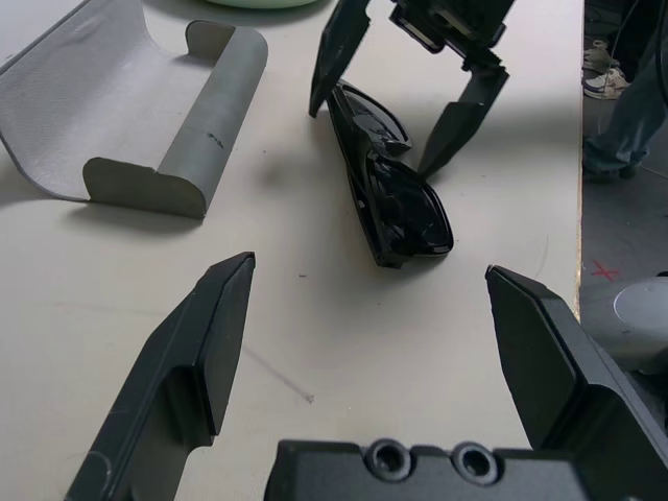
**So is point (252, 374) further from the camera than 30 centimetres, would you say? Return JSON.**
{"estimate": false}

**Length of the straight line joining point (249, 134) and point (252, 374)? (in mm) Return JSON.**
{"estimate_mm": 162}

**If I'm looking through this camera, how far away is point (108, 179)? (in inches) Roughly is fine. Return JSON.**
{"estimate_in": 8}

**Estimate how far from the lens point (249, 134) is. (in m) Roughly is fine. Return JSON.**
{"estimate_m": 0.27}

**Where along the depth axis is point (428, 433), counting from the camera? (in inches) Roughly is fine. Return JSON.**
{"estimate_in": 7}

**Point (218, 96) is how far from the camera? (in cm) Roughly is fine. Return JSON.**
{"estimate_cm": 24}

